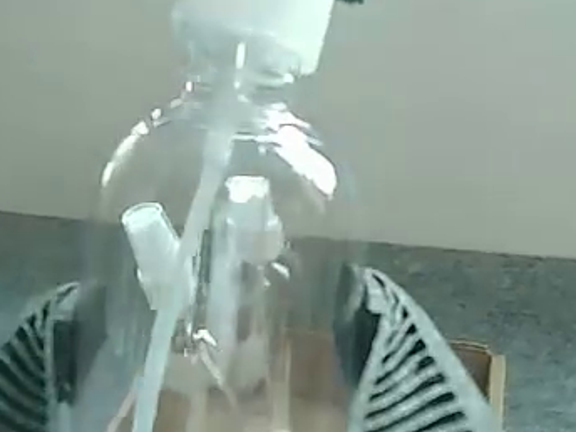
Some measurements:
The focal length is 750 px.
Operator: the depth at the spot at x=457, y=231, in centimetres? Roughly is fine.
Robot: 50 cm
Operator: how far past the spot at x=298, y=169 is the spot at x=429, y=131, depth-wise
(in centimetres) Roughly is fine.
Robot: 37 cm
Operator: If I'm looking through this camera, how far away is the spot at x=553, y=76, in centimetres? Roughly is fine.
Robot: 44 cm
Operator: Based on this photo, what's the distance between the spot at x=298, y=169 and the spot at x=429, y=131, in centimetres? Roughly is fine.
Robot: 38 cm
Operator: camera to the spot at x=488, y=44 distance pls
(in centimetres) Roughly is fine.
Robot: 45 cm
